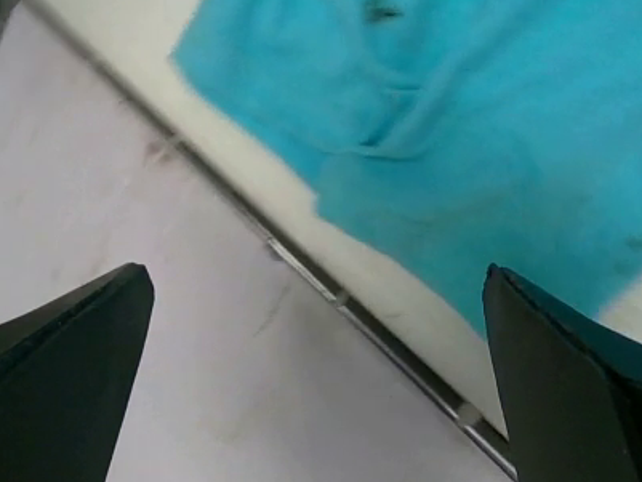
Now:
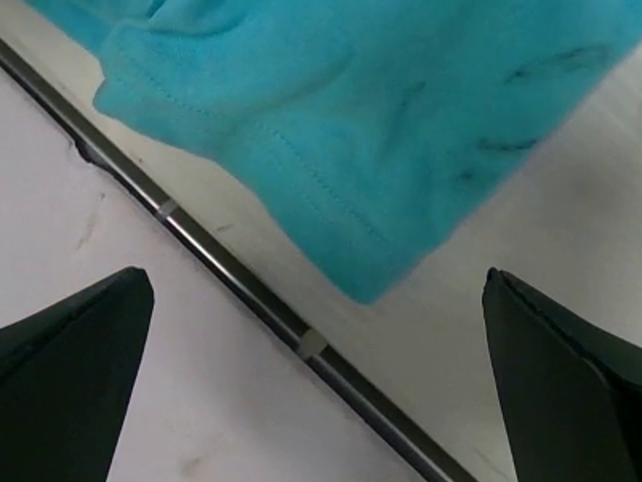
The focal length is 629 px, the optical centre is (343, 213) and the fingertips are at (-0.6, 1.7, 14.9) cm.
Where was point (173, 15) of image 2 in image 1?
[391, 144]
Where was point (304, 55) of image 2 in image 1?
[485, 175]
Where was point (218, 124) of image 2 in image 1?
[411, 228]
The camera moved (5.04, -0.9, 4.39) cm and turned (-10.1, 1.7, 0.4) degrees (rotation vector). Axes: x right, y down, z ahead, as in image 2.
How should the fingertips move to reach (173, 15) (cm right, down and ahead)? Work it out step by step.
In image 1: (391, 144)
Lens distortion: small
With the camera's turn undone = (391, 144) rotated by (10.1, -1.7, -0.4) degrees = (373, 28)
Disparity in x = 373 − 173 = 200 px
Pixels from centre = 373 − 343 = 30 px
Depth = (focal length × move right − pixels from centre × move ahead) ÷ disparity = (629 × 5.04 − 30 × 4.39) ÷ 200 = (3170.16 − 131.7) ÷ 200 = 3038.46 ÷ 200 = 15.2 cm
Right of the camera = (x − centre x) × depth ÷ focal length = (173 − 343) × 15.2 ÷ 629 = -4.1 cm
Down from the camera = (y − centre y) × depth ÷ focal length = (15 − 213) × 15.2 ÷ 629 = -4.8 cm
From the fingertips = (right, down, depth) − fingertips = (-4.1, -4.8, 15.2) − (-0.6, 1.7, 14.9) = (-3.5, -6.5, 0.3) cm
Between the fingers? no
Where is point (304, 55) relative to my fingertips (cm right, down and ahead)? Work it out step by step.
In image 1: (485, 175)
Lens distortion: small
With the camera's turn undone = (485, 175) rotated by (10.1, -1.7, -0.4) degrees = (468, 61)
Disparity in x = 468 − 304 = 164 px
Pixels from centre = 468 − 343 = 125 px
Depth = (focal length × move right − pixels from centre × move ahead) ÷ disparity = (629 × 5.04 − 125 × 4.39) ÷ 164 = (3170.16 − 548.75) ÷ 164 = 2621.41 ÷ 164 = 16.0 cm
Right of the camera = (x − centre x) × depth ÷ focal length = (304 − 343) × 16.0 ÷ 629 = -1.0 cm
Down from the camera = (y − centre y) × depth ÷ focal length = (55 − 213) × 16.0 ÷ 629 = -4.0 cm
From the fingertips = (right, down, depth) − fingertips = (-1.0, -4.0, 16.0) − (-0.6, 1.7, 14.9) = (-0.4, -5.7, 1.1) cm
Between the fingers? no
